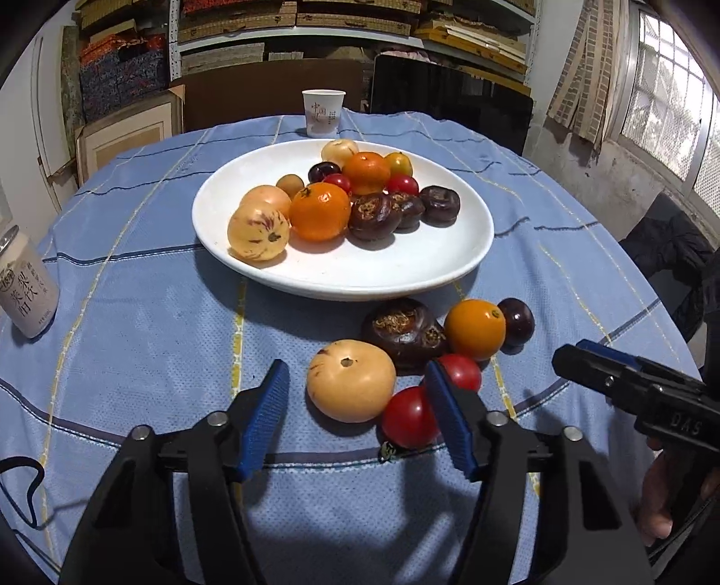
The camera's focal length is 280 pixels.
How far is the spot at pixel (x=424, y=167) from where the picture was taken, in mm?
About 284 millimeters.
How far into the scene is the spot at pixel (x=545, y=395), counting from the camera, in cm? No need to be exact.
About 14 centimeters.
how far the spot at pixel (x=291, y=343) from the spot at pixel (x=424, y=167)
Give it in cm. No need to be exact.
About 24 centimeters.
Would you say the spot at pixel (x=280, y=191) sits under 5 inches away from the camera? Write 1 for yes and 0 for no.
0
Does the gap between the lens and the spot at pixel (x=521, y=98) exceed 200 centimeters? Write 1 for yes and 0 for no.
0
